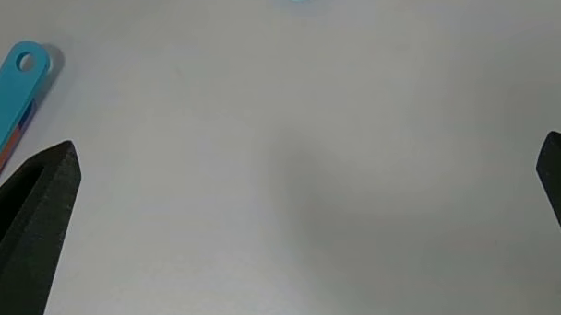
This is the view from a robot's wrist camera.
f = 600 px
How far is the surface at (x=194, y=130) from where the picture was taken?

26.1 cm

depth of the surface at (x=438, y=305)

23.2 cm

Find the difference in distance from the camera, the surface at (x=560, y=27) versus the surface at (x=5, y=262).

16.2 cm

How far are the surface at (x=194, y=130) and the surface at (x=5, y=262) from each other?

17.7 cm

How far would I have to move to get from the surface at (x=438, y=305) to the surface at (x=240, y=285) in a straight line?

7.9 cm

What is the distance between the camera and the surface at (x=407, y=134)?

24.8 cm

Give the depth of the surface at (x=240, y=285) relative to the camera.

24.4 cm

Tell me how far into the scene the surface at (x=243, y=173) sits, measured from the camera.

25.4 cm

